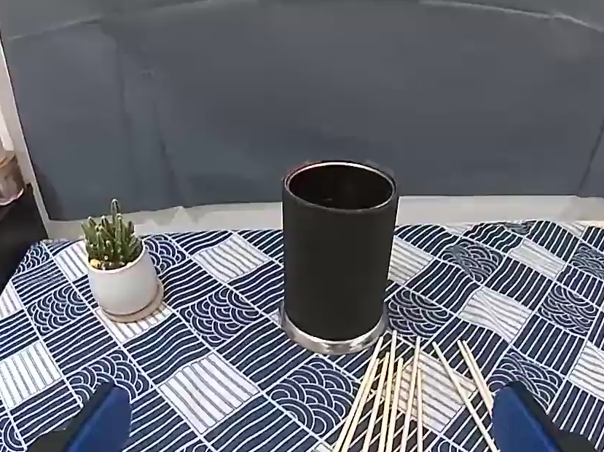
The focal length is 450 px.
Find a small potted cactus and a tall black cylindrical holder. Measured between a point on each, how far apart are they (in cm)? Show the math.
Small potted cactus: pixel (122, 274), depth ≈ 44.8 cm
Tall black cylindrical holder: pixel (332, 303), depth ≈ 42.8 cm
Difference across the image ≈ 22.2 cm
Depth difference = 44.8 - 42.8 = 2.0 cm
Distance = √(difference across the image² + depth difference²) = √(22.2² + 2.0²) = 22.3 cm
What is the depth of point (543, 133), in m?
0.637
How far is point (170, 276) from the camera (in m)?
0.552
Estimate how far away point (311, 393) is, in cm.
41.7
